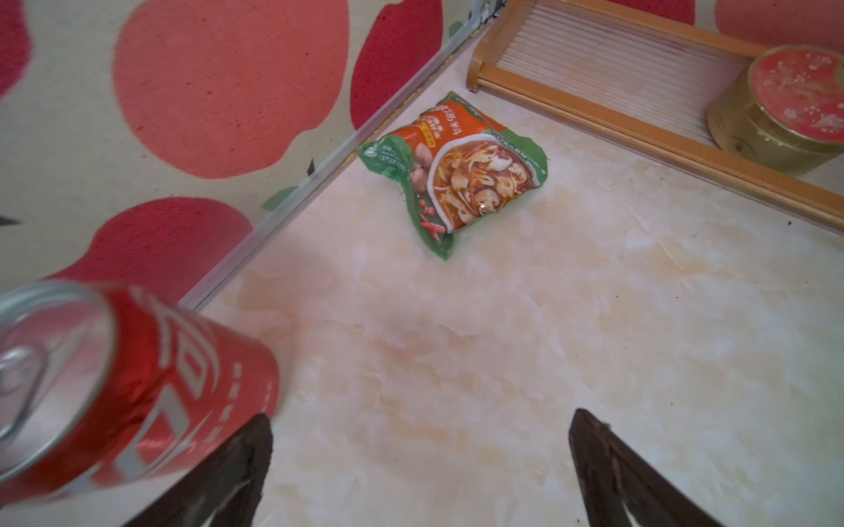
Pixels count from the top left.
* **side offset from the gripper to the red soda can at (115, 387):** Left 8.9 cm
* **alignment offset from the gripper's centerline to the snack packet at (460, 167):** Right 3.5 cm, then up 4.2 cm
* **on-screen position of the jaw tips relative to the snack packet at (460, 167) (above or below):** Below
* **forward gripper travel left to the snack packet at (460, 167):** 18.4 cm
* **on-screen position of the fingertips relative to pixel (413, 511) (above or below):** Above
